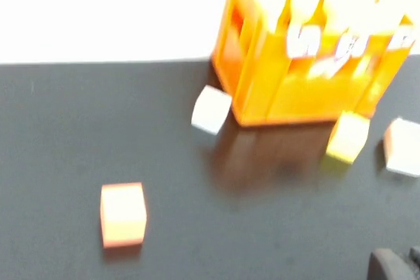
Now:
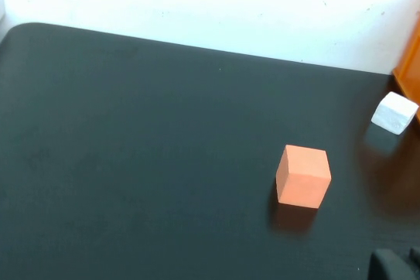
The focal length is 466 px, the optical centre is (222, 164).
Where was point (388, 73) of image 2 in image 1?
[208, 58]
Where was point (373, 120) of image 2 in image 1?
[192, 124]
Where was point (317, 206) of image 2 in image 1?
[141, 241]
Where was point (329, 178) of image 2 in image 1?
[144, 219]
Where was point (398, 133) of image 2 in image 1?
[216, 132]
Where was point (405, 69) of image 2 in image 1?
[220, 55]
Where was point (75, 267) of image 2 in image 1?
out of view
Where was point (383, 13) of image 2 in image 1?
[188, 4]
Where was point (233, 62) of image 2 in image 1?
[45, 76]
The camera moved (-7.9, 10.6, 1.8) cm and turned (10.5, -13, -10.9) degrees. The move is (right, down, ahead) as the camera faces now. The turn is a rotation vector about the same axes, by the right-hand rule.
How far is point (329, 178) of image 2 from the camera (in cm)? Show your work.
Match in image 1: (144, 219)
Lens distortion: small
Corrected for the turn = (144, 219) rotated by (-10.5, 13, 10.9) degrees = (232, 301)
Shift in y = 301 - 178 = 123 px
Pixels from centre = 301 - 164 = 137 px
Depth = (focal length × move down - pixels from centre × move ahead) / shift = (466 × 10.6 - 137 × 1.8) / 123 = (4939.6 - 246.6) / 123 = 4693 / 123 = 38.2 cm
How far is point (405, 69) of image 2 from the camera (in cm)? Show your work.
Match in image 1: (220, 55)
Lens distortion: small
Corrected for the turn = (220, 55) rotated by (-10.5, 13, 10.9) degrees = (339, 152)
Shift in y = 152 - 69 = 83 px
Pixels from centre = 152 - 164 = -12 px
Depth = (focal length × move down - pixels from centre × move ahead) / shift = (466 × 10.6 - (-12) × 1.8) / 83 = (4939.6 - (-21.6)) / 83 = 4961.2 / 83 = 59.8 cm
